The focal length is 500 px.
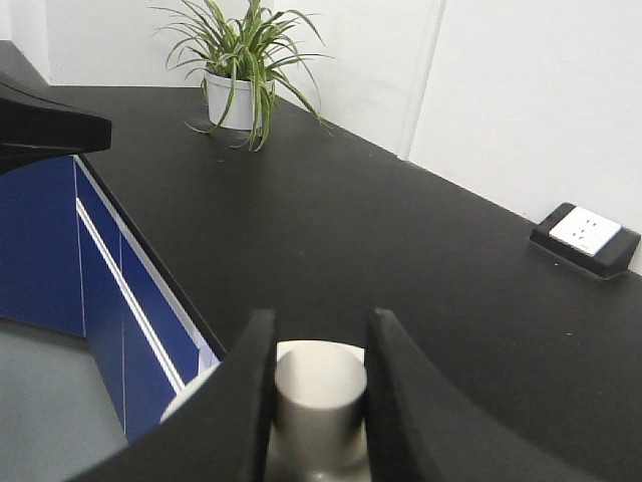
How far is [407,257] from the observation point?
811 mm

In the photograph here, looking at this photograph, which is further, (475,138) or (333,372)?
(475,138)

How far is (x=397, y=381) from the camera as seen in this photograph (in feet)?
0.292

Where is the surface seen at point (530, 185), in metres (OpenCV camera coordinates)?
(0.443, -0.089, 1.030)

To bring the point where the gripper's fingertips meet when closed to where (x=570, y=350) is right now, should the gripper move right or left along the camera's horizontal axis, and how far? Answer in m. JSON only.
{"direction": "right", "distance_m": 0.330}

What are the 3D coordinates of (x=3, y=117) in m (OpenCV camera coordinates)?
(-0.182, -0.064, 0.287)

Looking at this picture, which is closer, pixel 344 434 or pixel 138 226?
pixel 344 434

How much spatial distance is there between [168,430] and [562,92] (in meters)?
1.046

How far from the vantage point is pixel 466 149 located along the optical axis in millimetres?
1144

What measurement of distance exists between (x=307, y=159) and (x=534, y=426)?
31.15 inches

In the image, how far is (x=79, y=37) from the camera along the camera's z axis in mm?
1359

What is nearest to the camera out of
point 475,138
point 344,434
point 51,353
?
point 344,434

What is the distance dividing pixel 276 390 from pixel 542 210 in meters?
1.022

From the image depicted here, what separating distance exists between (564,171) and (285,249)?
587mm

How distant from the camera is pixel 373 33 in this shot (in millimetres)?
1313

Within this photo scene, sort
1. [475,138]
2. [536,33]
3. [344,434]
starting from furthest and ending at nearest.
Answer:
[475,138] > [536,33] > [344,434]

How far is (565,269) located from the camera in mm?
859

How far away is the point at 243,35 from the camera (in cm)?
118.4

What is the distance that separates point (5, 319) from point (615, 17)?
182.3 cm

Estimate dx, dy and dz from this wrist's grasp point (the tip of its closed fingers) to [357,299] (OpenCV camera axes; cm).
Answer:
(5.4, 7.0, 55.9)

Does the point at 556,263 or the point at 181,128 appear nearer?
the point at 556,263

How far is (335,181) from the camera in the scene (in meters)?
1.068

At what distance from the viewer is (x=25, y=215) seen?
1.310 metres

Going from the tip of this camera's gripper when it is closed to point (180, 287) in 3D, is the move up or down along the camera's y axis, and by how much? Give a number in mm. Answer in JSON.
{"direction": "down", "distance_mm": 49}

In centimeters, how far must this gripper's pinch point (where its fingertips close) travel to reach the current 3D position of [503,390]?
51.0

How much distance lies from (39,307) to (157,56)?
0.825 meters

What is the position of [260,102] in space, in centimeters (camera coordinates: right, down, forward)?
(-13.7, -29.6, 116.2)
